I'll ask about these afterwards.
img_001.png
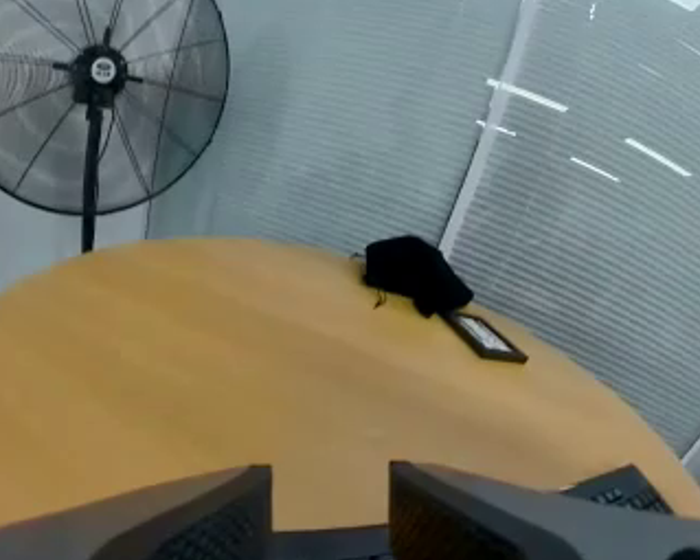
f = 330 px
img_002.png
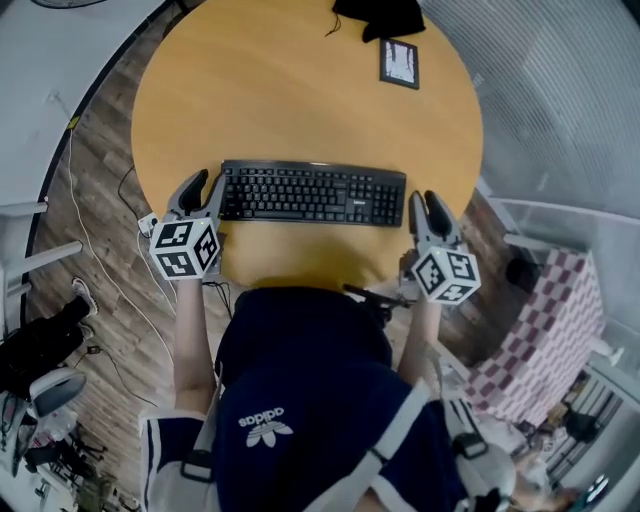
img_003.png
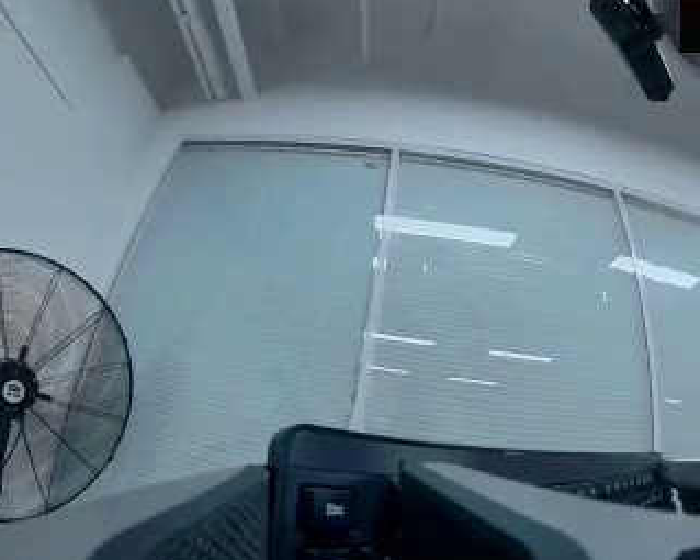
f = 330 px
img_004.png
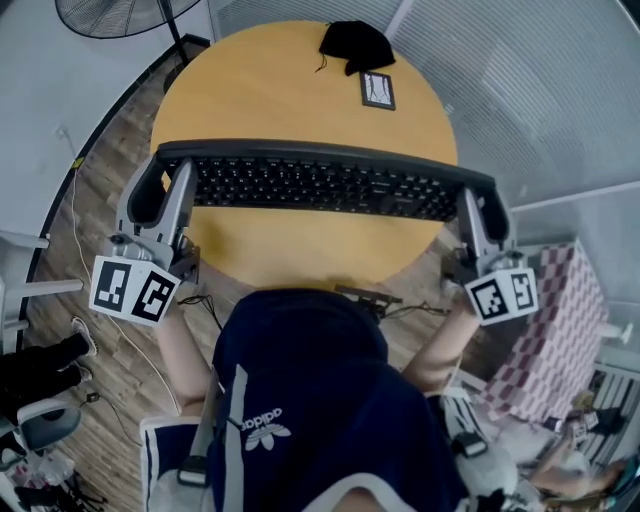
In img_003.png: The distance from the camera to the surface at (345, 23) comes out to 184.8 centimeters.
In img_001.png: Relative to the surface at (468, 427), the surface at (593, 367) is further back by 50.9 centimeters.
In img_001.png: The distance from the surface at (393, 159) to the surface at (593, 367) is 83.1 centimeters.
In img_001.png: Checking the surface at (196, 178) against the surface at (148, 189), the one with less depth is the surface at (148, 189).
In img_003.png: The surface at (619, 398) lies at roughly 96.1 centimeters from the camera.
